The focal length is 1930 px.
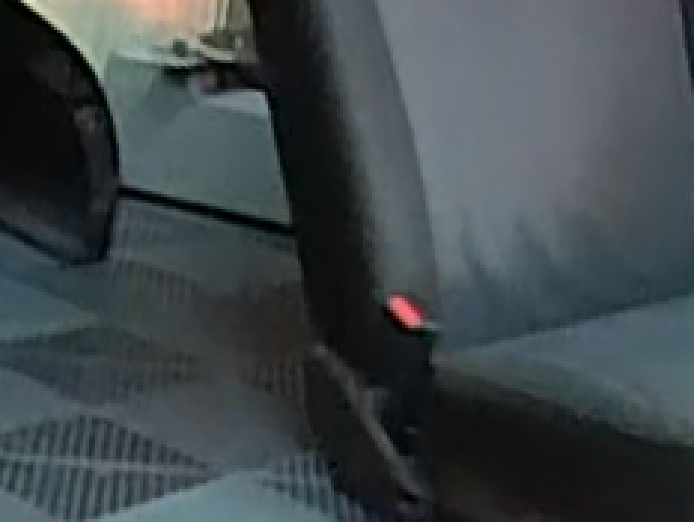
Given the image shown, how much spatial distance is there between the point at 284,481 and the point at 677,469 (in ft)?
1.597

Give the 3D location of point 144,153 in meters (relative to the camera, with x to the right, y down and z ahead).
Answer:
(-0.247, -0.130, 2.359)

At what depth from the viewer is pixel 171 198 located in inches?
92.30

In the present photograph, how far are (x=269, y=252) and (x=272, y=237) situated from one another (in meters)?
0.026

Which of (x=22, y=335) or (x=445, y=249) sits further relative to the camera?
(x=22, y=335)

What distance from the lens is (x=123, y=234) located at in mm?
2230

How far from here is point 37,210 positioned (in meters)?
2.230

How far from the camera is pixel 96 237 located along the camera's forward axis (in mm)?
2220

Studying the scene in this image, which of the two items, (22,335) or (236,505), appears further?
(22,335)

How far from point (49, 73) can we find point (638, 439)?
0.982 metres

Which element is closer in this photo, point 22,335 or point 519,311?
point 519,311

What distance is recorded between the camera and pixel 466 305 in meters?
1.666

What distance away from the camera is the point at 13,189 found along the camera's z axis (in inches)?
87.48

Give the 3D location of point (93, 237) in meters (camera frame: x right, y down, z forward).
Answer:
(-0.291, -0.027, 2.218)

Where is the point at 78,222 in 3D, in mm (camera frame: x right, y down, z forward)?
(-308, -44, 2224)

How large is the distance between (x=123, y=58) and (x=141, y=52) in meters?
0.031

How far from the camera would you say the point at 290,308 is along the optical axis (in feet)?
6.731

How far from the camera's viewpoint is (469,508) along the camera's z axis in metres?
1.527

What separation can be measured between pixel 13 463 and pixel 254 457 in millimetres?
214

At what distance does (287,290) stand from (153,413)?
0.330 metres

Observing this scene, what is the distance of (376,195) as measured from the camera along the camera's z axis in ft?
5.195
